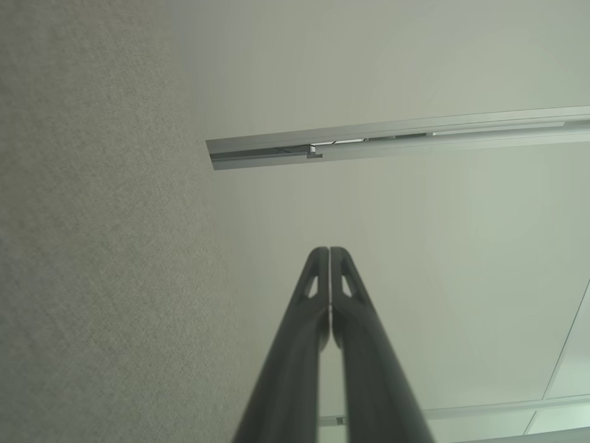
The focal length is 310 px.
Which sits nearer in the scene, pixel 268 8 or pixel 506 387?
pixel 268 8

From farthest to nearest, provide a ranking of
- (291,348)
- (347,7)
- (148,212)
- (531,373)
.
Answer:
(531,373), (347,7), (148,212), (291,348)

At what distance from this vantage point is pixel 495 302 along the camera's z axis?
827mm

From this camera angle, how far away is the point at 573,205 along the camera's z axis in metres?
0.68

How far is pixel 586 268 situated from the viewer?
75.0 centimetres

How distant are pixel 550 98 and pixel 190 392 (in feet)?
2.71

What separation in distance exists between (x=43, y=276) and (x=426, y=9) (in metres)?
0.69

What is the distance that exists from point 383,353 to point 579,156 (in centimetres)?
87.7

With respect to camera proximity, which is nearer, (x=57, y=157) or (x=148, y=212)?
(x=57, y=157)

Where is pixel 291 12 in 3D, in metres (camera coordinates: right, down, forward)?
(-0.004, -0.385, 0.583)

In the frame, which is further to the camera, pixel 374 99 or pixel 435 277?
pixel 435 277

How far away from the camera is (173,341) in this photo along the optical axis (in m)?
0.26

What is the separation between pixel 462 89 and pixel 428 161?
16.1cm

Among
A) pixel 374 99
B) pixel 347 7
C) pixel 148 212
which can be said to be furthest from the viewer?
pixel 374 99

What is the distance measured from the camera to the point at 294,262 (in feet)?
2.71

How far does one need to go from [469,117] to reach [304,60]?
364mm

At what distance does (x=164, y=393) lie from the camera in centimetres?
23.7

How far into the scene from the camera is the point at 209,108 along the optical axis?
670mm

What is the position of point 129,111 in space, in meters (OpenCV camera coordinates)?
(-0.115, -0.077, 0.234)

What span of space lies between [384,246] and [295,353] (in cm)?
75.9

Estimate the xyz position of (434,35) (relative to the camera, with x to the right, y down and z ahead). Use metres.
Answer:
(0.269, -0.361, 0.575)

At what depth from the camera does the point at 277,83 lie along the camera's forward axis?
63.9cm

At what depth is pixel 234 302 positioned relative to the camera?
406mm
